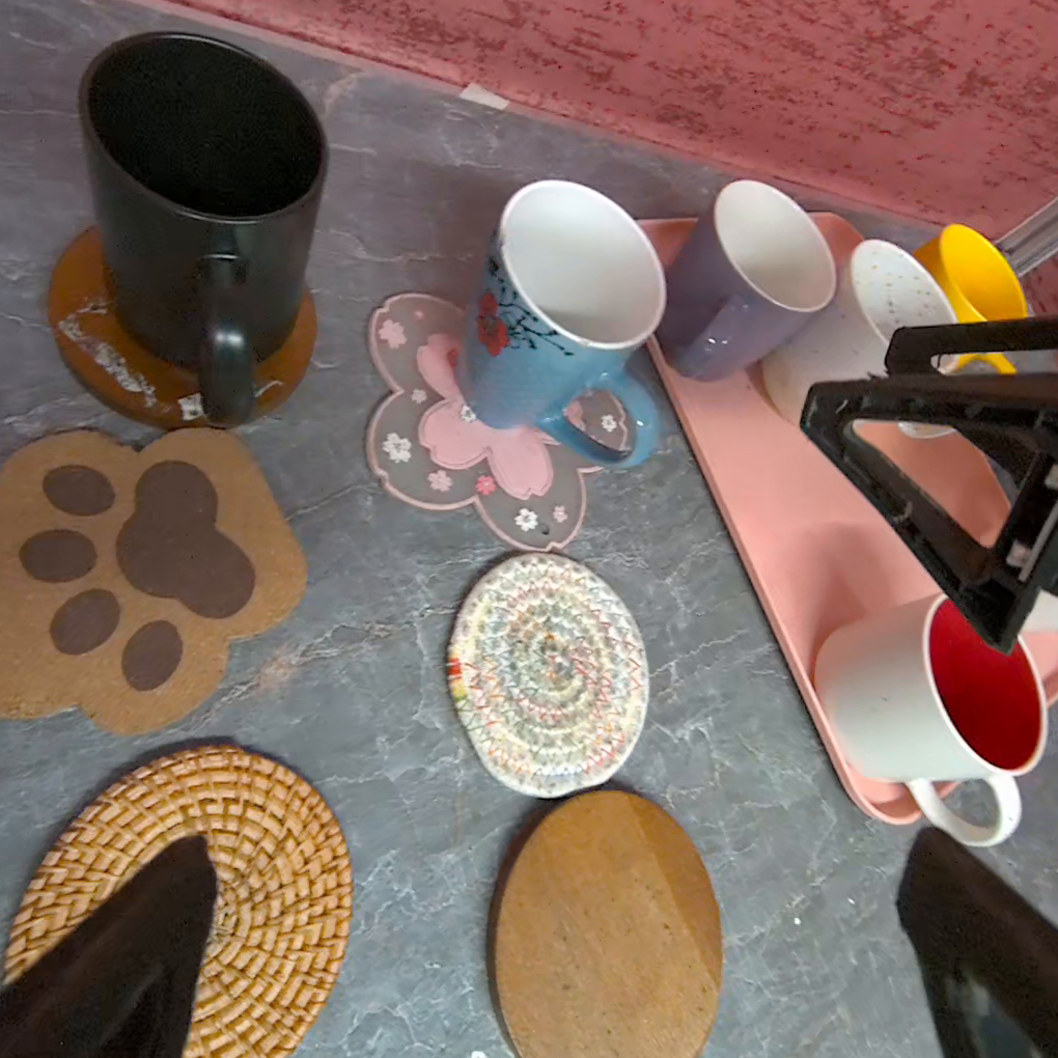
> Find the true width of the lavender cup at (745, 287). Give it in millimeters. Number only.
80
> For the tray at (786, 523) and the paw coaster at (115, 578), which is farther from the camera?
tray
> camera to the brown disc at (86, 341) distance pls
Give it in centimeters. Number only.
29.8
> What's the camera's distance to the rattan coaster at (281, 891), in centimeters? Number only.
26.0
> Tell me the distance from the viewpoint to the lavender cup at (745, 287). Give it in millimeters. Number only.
382
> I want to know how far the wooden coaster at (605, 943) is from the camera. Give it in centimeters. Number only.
29.6
